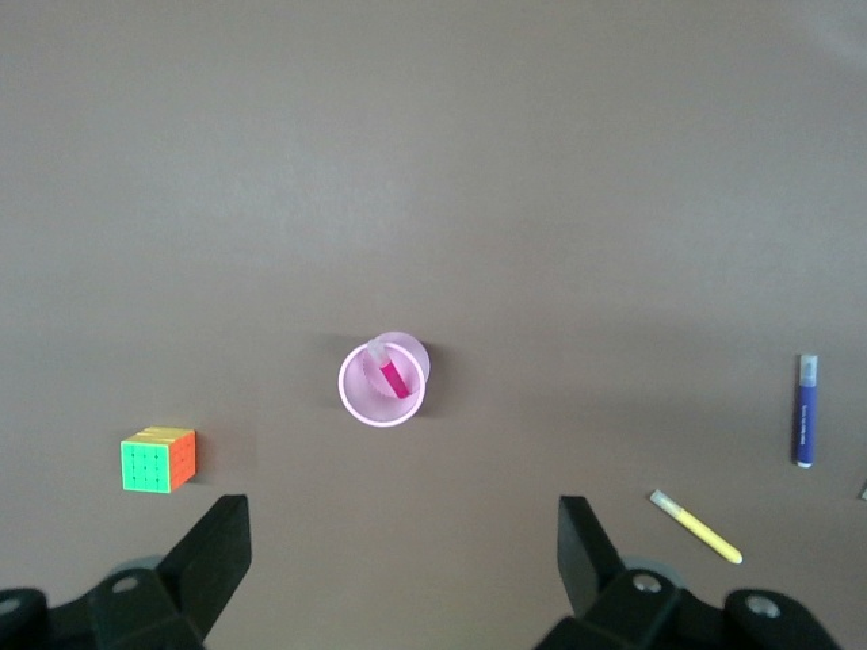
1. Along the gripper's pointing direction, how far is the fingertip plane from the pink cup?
42.9 centimetres.
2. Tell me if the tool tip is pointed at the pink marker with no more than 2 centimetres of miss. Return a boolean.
False
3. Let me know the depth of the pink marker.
52.5 centimetres.
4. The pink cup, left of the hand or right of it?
Left.
